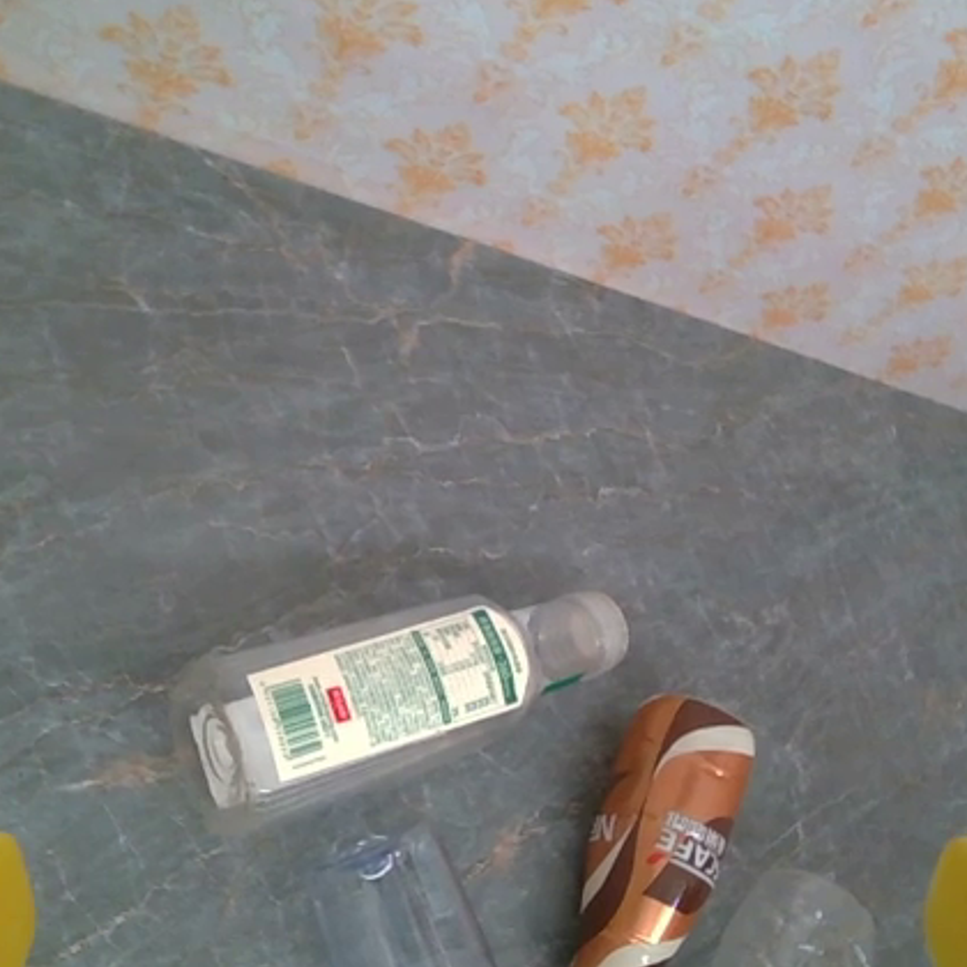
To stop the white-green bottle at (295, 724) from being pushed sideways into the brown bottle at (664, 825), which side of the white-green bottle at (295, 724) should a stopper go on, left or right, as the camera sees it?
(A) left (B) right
(B)
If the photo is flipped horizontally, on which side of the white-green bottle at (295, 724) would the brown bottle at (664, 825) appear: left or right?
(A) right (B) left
(B)
